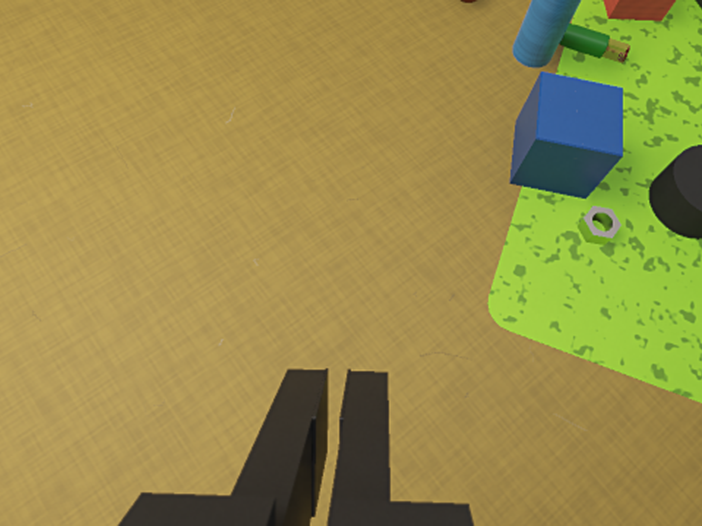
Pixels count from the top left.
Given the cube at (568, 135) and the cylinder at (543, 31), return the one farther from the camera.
the cylinder
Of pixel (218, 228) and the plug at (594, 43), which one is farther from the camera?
the plug at (594, 43)
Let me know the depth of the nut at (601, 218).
about 32.7 cm
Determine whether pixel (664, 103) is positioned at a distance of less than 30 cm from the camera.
no
